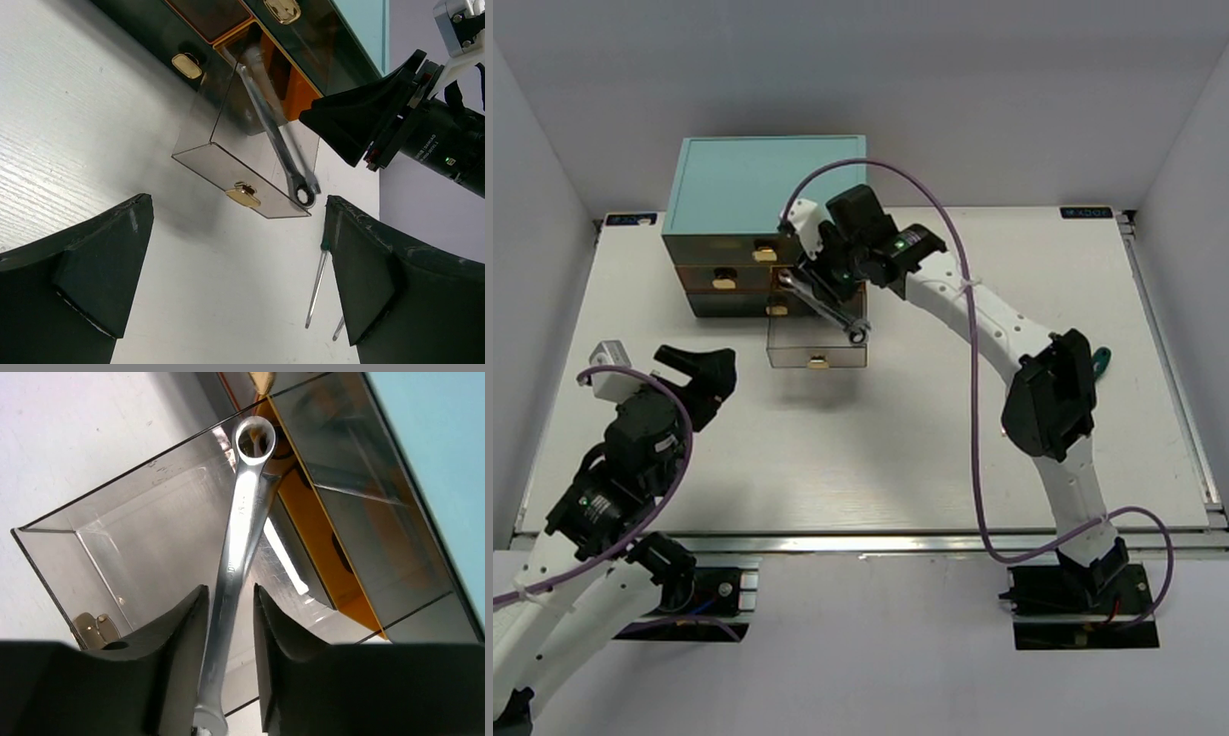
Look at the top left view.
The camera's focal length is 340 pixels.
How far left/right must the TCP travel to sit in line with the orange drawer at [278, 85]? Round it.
4 centimeters to the right.
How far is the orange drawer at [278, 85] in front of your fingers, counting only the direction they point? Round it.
About 30 centimeters.
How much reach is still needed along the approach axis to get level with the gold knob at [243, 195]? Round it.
About 11 centimeters.
